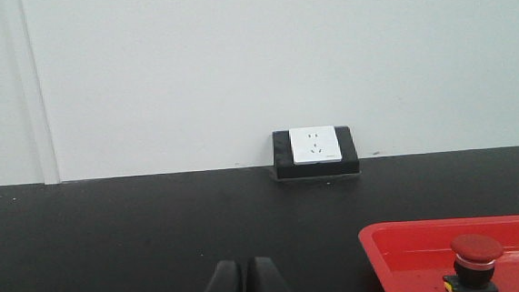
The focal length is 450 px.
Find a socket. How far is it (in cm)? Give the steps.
Pixel: (314, 145)
Edges: (291, 146), (338, 143)
Size in the image = sqrt((338 - 291)^2 + (146 - 143)^2) = 47 px
Real size: about 8.8 cm
Distance from the camera = focal length * real size / size in the image = 450 * 8.8 / 47 = 84.3 cm
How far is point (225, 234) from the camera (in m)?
0.62
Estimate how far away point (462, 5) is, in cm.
80.7
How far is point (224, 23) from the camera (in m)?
0.81
